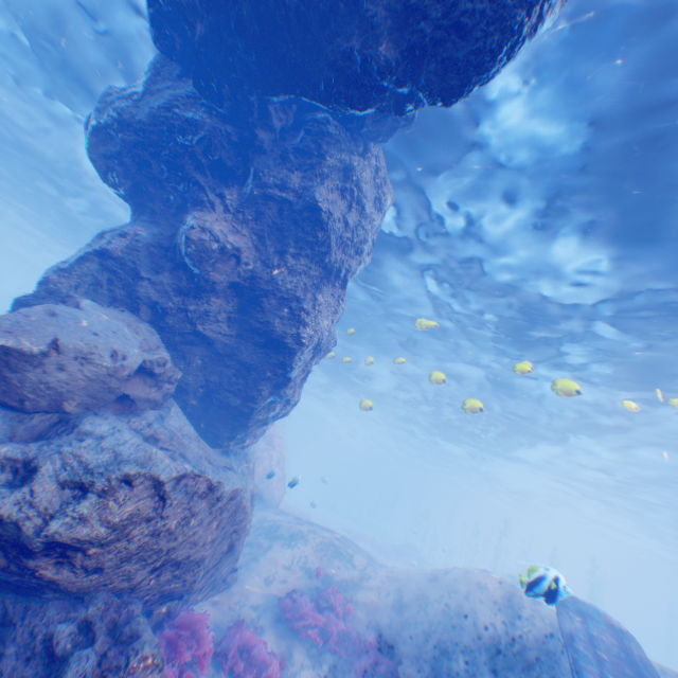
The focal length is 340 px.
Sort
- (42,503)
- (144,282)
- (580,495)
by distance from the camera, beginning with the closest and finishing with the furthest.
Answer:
(42,503) → (144,282) → (580,495)

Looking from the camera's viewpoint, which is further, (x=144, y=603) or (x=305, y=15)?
(x=144, y=603)

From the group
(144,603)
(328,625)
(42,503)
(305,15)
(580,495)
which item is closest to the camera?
(42,503)

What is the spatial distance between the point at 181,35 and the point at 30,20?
9242mm

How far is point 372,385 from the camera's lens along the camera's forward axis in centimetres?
3075

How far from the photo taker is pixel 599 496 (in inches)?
1300

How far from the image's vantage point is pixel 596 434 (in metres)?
20.9

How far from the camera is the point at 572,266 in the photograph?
10695mm

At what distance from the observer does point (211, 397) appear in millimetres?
9719

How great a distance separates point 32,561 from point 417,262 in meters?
13.0

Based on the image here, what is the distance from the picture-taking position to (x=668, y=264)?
9.36 meters

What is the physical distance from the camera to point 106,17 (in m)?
9.62

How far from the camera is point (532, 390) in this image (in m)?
19.2

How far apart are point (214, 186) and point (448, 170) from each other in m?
6.31

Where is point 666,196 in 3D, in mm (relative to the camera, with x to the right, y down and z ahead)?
(7658, -3328, 7918)

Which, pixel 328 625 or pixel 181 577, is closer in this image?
pixel 181 577

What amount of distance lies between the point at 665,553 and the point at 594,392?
4825 cm

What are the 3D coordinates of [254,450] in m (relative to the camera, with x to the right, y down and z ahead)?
(-4.53, 6.01, 18.23)

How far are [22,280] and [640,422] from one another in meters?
84.6

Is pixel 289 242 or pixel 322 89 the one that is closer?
pixel 322 89

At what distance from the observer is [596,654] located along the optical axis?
732 cm

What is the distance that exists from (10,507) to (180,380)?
509cm

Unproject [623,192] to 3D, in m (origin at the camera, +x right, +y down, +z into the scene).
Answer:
(6.89, -3.55, 8.21)
